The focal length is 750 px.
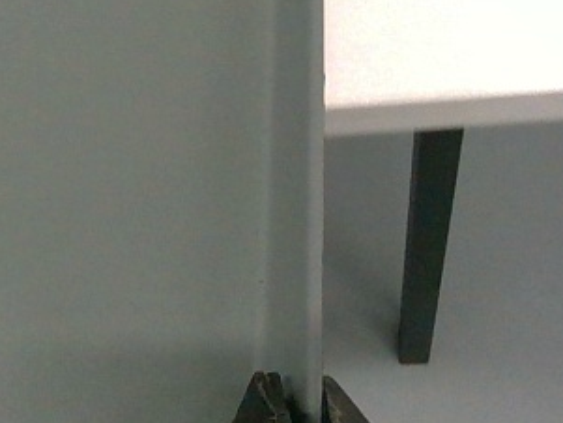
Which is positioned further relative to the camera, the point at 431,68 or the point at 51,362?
the point at 431,68

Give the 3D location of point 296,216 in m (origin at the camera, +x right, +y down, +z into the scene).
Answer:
(0.002, 0.001, 0.117)

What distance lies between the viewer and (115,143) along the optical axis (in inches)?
5.08

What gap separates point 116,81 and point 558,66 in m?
0.198

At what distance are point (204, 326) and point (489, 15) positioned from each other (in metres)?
0.214

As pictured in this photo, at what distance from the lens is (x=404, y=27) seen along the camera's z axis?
0.930 feet

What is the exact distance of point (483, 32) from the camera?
0.285 metres

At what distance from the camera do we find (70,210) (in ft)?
0.405

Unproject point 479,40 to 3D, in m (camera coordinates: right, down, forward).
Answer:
(0.072, -0.063, 0.283)

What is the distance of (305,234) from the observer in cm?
11.3

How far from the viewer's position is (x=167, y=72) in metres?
0.135

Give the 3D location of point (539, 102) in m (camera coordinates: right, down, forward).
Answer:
(0.092, -0.039, 0.279)

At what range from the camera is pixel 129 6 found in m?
0.141

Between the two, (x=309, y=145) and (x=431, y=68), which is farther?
(x=431, y=68)

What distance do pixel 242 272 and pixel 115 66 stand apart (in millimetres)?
46

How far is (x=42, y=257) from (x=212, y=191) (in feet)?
0.099

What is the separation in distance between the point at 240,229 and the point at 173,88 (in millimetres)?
30

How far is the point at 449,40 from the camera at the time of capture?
11.12 inches

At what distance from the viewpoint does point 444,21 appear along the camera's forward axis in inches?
11.24

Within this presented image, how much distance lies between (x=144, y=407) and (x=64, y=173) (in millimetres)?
43
